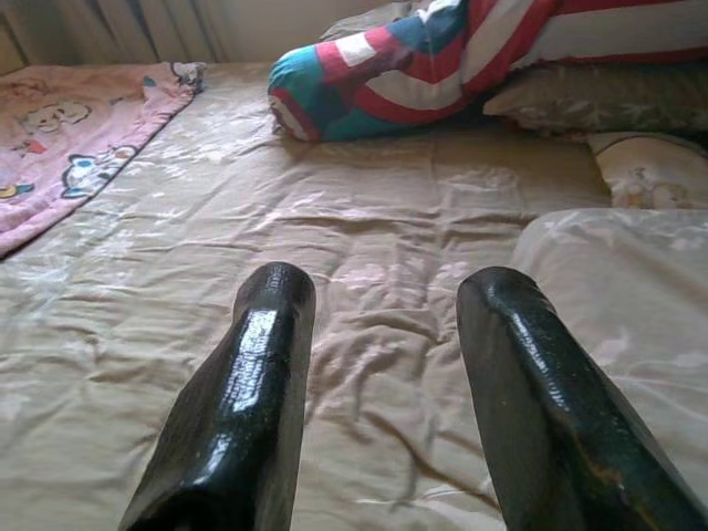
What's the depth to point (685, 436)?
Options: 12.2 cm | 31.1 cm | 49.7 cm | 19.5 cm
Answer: 31.1 cm
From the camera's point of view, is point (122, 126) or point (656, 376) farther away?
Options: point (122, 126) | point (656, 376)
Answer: point (122, 126)
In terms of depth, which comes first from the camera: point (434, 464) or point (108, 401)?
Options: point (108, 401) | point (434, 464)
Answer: point (434, 464)
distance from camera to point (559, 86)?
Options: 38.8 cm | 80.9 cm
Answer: 80.9 cm
